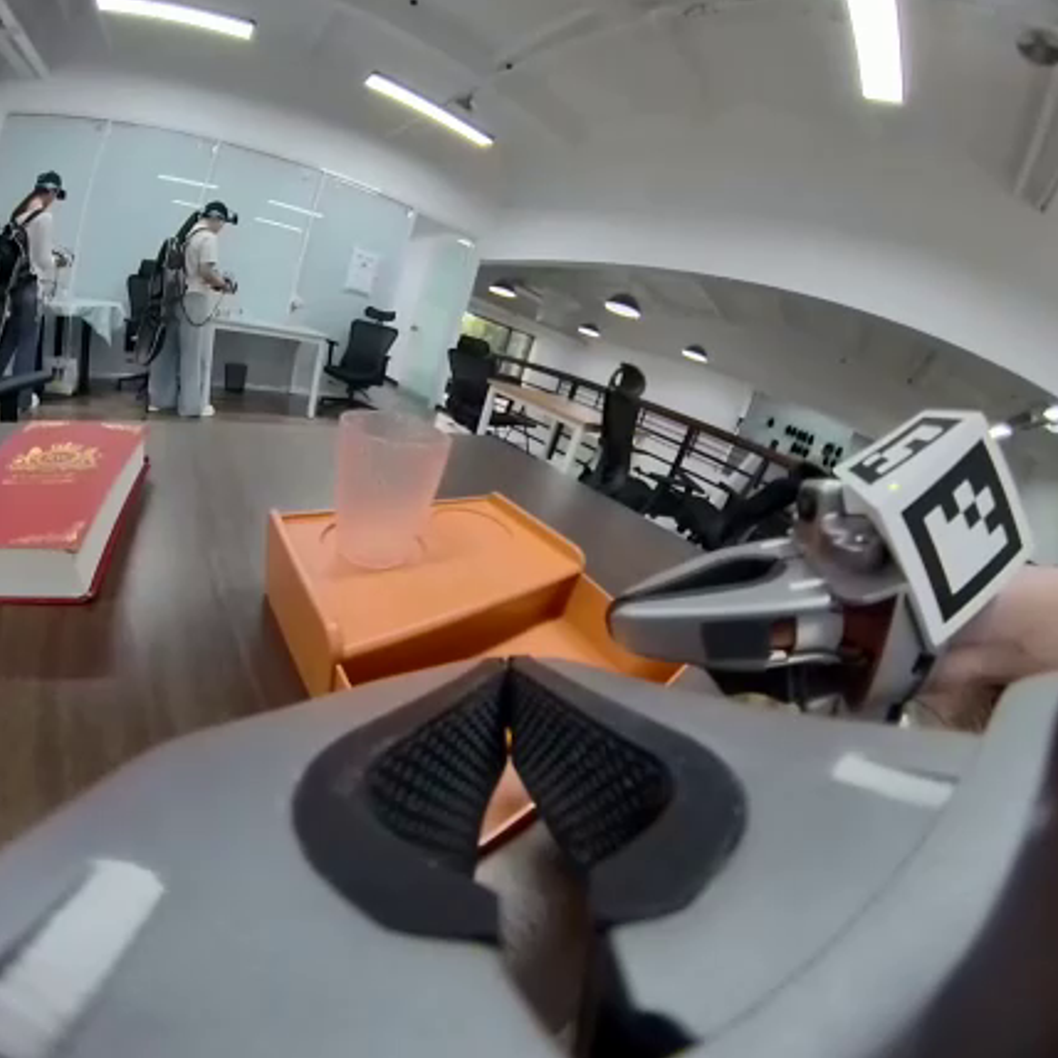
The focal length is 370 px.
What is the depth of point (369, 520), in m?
0.231
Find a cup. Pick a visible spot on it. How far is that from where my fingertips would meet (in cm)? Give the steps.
Where the fingertips would meet: pixel (518, 649), depth ~ 11.0 cm
Cup: pixel (391, 456), depth ~ 21.5 cm
Forward = object depth - fingertip depth = 21.5 - 11.0 = 10.5 cm
Right of the fingertips ~ -6.8 cm
Down from the fingertips ~ -6.7 cm
Straight-line distance = sqrt(forward**2 + right**2 + down**2) = sqrt(10.5**2 + (-6.8)**2 + (-6.7)**2) = 14.2 cm
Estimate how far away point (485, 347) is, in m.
3.217
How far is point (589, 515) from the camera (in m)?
0.678
